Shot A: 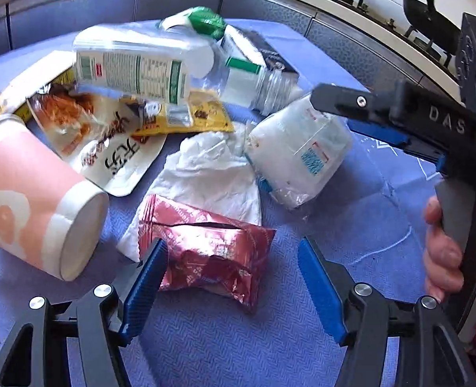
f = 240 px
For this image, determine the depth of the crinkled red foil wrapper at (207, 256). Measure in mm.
121
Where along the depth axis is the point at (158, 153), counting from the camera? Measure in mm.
177
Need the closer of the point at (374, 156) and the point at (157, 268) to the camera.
point at (157, 268)
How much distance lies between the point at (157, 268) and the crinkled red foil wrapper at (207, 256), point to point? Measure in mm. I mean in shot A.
28
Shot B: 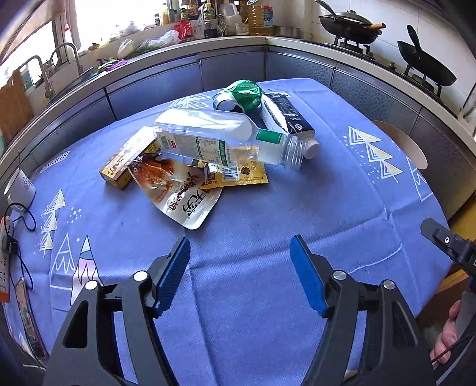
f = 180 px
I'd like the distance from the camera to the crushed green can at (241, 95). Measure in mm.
278
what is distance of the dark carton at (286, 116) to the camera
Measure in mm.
232
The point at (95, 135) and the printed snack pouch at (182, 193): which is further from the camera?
point at (95, 135)
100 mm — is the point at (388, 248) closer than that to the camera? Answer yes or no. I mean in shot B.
no
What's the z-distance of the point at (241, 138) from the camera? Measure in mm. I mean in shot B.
200
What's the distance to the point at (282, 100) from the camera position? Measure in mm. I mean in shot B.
264
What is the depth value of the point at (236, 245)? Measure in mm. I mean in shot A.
128
